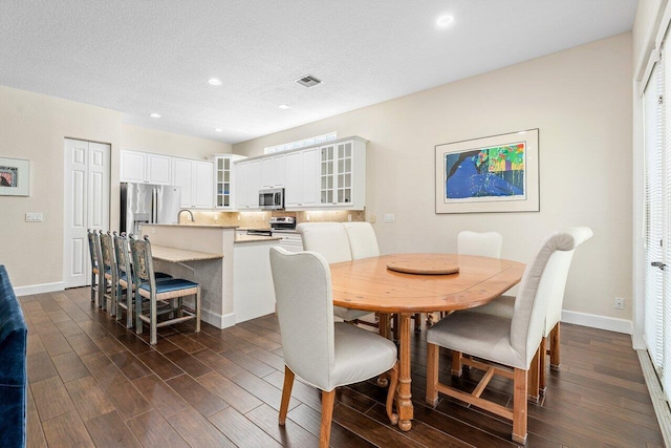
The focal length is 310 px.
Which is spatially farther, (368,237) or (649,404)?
(368,237)

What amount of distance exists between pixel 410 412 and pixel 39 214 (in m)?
5.44

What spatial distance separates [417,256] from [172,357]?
87.9 inches

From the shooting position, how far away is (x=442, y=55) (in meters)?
3.31

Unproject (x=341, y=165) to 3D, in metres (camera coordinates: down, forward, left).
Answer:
(-0.93, 4.89, -0.09)

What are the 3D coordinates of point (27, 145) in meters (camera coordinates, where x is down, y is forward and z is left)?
(-1.08, 4.24, 4.23)

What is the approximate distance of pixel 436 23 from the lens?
2779 millimetres

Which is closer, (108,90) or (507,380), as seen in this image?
(507,380)

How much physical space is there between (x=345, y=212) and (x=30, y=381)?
407 cm

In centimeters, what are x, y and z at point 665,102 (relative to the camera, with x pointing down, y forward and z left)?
(-76, 192, -206)

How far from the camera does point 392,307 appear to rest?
127 centimetres

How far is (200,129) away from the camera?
19.9 ft

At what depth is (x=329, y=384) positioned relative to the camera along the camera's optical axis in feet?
4.35

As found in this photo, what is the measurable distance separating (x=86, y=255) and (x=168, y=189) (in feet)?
5.44

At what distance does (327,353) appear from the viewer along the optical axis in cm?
131

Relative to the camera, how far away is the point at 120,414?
1.71 metres

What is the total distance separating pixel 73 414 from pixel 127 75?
3643 millimetres

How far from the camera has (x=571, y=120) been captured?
3.19 metres

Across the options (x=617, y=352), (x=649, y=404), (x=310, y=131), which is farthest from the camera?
(x=310, y=131)

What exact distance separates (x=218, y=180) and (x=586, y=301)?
21.4 ft

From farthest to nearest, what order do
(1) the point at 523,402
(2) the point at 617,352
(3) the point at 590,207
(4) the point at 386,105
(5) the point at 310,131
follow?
(5) the point at 310,131 > (4) the point at 386,105 > (3) the point at 590,207 > (2) the point at 617,352 > (1) the point at 523,402

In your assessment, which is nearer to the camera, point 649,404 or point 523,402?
point 523,402

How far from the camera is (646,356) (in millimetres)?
2424
